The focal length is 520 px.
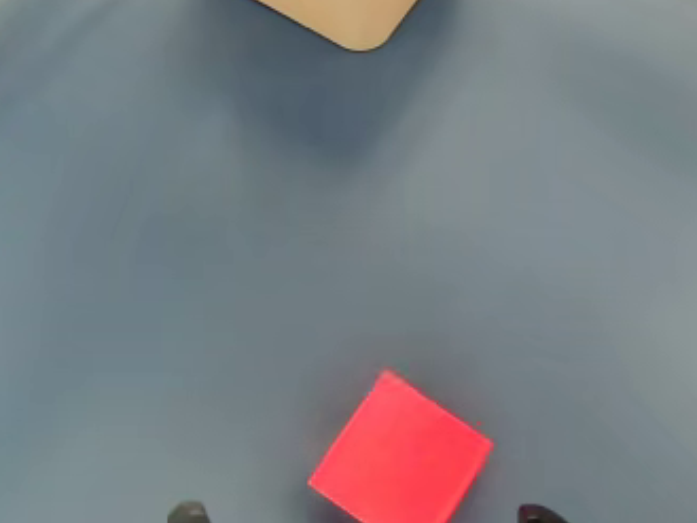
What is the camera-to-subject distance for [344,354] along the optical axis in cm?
20.1

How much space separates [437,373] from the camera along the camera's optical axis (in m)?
0.195

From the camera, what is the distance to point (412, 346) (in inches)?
7.87

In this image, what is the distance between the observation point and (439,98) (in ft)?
0.804

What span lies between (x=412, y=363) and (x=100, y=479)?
0.118 m

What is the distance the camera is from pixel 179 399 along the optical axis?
19.8 centimetres

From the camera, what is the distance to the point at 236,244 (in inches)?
8.75

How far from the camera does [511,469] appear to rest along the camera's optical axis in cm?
17.7

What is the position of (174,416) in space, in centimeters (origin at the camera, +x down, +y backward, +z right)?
(5.8, -19.5, -6.3)

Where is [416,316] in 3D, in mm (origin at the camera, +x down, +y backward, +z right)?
(22, -205, 27)

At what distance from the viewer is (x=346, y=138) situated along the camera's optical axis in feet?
0.785

